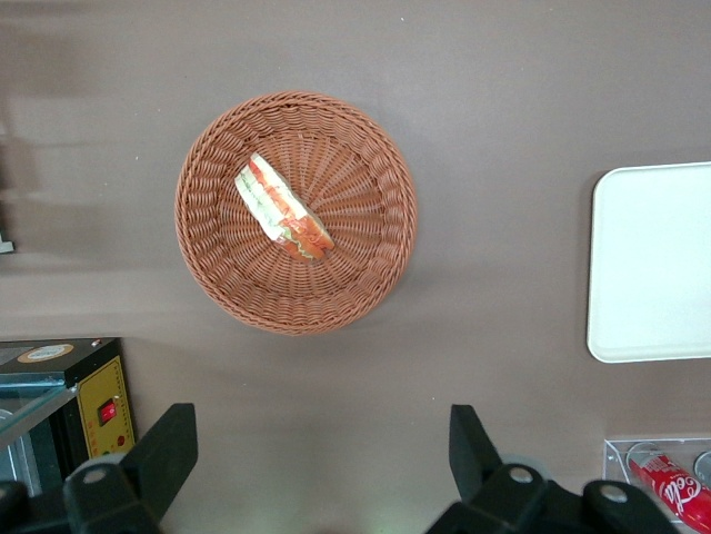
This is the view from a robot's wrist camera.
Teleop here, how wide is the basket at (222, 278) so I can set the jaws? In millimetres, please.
293 mm.
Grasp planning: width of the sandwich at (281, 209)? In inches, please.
2.0 in.
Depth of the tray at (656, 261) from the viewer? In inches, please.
22.6 in.
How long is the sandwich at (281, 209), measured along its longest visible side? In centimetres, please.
14.7 cm.
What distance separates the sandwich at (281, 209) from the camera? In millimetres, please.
463 mm.
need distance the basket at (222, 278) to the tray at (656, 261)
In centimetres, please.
57.5 cm.
